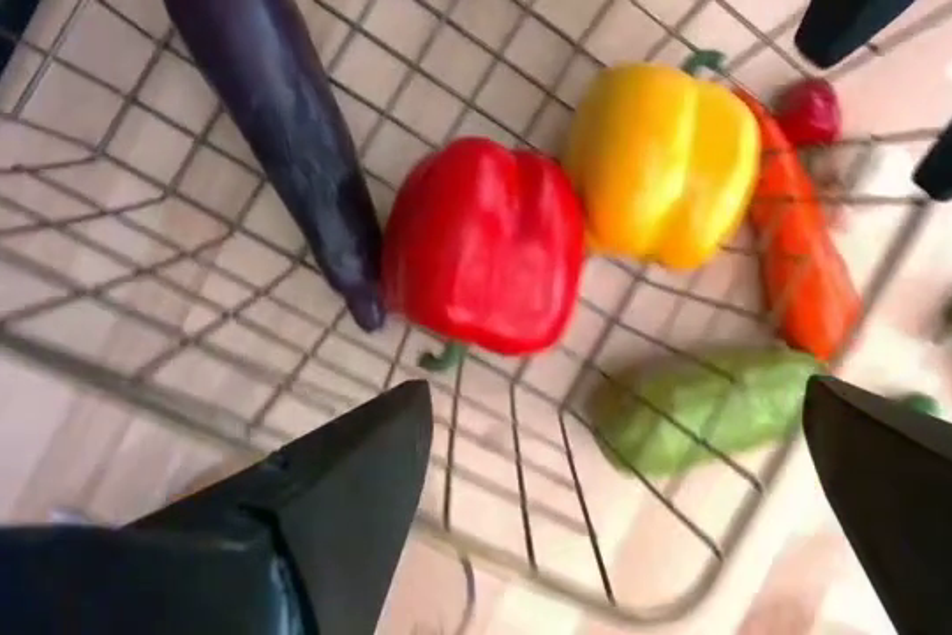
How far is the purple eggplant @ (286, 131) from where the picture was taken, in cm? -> around 22.5cm
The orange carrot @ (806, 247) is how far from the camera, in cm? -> around 27.9cm
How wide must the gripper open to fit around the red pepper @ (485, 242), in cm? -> around 7.6cm
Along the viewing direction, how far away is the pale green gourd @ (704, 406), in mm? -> around 262mm
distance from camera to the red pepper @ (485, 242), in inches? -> around 7.9in
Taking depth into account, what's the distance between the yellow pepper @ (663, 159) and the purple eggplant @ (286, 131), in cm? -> around 14.9cm
